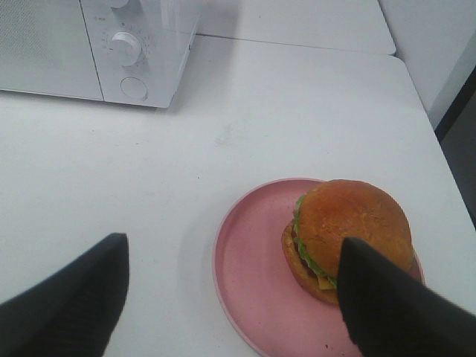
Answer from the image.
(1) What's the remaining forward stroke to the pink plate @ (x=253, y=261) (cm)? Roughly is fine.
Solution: 22
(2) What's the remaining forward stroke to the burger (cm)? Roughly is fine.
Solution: 17
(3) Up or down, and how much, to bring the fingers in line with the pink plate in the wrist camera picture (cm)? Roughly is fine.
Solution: 16 down
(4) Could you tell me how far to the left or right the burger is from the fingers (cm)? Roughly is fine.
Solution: 10 right
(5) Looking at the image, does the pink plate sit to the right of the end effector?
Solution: yes
